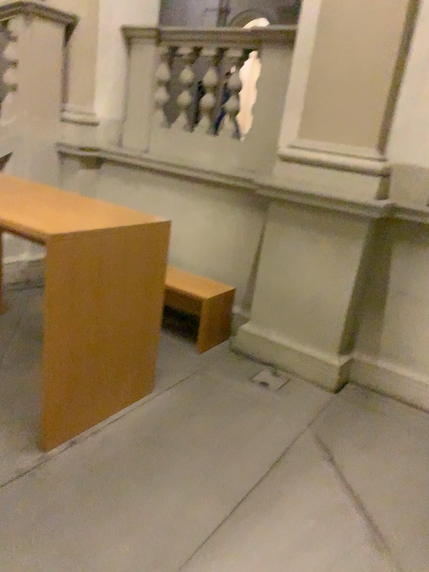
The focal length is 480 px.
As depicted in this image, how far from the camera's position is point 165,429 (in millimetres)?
2619

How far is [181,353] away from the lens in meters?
3.54

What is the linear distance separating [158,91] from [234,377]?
2.62 m

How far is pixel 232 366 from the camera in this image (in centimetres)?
346

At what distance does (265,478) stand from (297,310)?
4.27 ft

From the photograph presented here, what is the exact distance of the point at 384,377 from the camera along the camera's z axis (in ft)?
10.7

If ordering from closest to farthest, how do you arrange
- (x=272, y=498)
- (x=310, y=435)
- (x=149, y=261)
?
(x=272, y=498) < (x=149, y=261) < (x=310, y=435)

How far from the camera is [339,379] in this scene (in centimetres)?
328

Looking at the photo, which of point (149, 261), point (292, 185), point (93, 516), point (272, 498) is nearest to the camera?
point (93, 516)

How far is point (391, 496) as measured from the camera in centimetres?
235

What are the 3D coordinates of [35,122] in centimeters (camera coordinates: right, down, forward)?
(-155, -137, 414)

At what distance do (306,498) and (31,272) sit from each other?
3.28 metres

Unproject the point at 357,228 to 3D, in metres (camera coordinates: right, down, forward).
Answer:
(0.93, -0.34, 3.09)

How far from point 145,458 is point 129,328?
0.68m

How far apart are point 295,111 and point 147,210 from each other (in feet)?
5.45

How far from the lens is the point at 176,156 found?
417 cm

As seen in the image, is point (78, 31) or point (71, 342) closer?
point (71, 342)

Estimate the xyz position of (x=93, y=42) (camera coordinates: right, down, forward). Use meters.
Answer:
(-1.04, -2.06, 4.12)

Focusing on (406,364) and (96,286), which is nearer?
(96,286)

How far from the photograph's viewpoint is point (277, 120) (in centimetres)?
358

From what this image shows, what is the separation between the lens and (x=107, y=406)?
2.62m

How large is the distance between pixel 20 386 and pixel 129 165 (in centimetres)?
218

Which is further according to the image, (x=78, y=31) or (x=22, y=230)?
(x=78, y=31)
